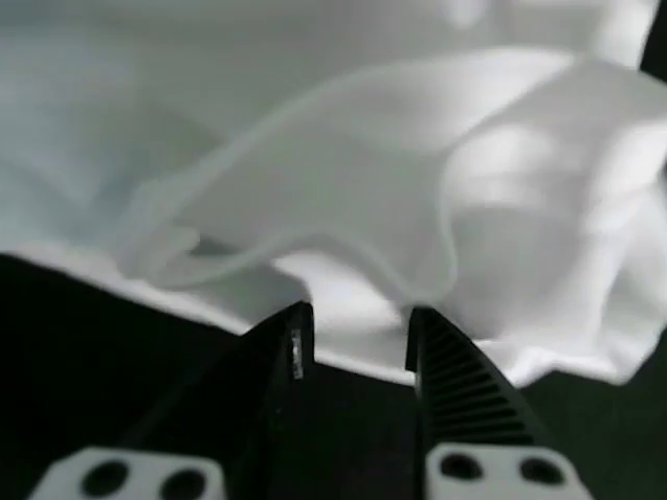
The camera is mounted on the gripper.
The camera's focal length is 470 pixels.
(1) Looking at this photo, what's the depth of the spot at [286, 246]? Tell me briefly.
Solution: Looks like 0.127 m.
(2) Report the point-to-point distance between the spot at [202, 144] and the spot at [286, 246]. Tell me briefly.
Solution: I'd say 0.034 m.
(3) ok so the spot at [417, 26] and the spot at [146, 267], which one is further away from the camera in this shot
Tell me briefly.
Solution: The spot at [146, 267] is farther.
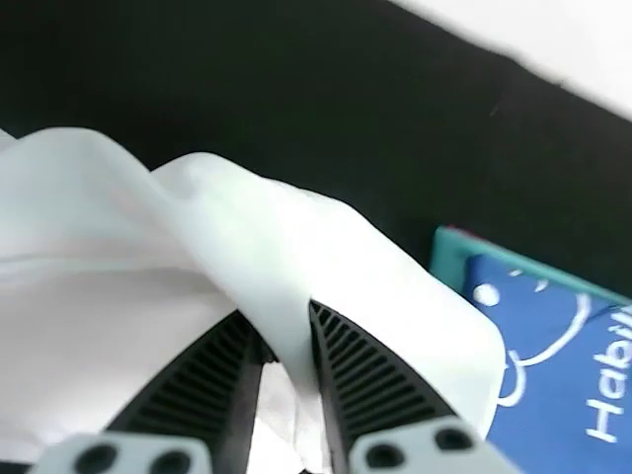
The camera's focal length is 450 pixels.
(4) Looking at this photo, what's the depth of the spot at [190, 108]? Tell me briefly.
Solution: Looks like 0.278 m.
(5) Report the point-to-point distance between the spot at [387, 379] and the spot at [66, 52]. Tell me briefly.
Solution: I'd say 0.278 m.
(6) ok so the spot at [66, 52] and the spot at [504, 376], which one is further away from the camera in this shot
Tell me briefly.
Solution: The spot at [66, 52] is farther.
